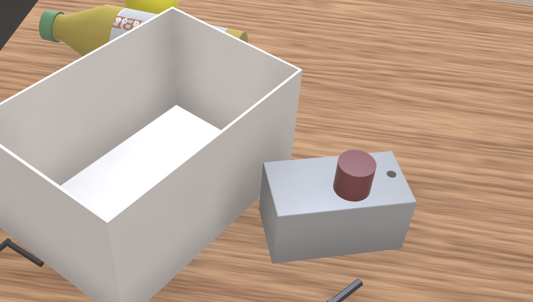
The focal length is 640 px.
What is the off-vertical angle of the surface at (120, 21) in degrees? 71°
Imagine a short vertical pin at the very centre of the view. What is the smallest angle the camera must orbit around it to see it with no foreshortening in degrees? 43°
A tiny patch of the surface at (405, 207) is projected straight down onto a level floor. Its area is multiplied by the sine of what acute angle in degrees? 0°
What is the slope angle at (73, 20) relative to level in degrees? 34°
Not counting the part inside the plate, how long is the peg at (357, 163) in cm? 2.5 cm
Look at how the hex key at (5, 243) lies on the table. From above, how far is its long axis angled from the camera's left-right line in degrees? 32°
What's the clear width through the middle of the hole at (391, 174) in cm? 0.7 cm
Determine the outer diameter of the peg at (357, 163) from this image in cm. 2.7 cm
